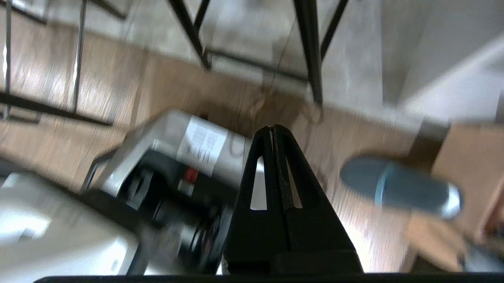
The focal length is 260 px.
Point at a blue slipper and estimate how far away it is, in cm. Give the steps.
Position in the image: (399, 188)
Edge pixels: (342, 167), (460, 209)
Size in pixels = √((460 - 342)² + (209 - 167)²) = 125 px
True size ≈ 28.6 cm
Depth = focal length · true size / size in pixels = 260 · 28.6 / 125 = 59.5 cm
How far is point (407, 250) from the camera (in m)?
0.699
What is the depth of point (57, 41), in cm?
104.9
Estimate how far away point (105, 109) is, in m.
0.968
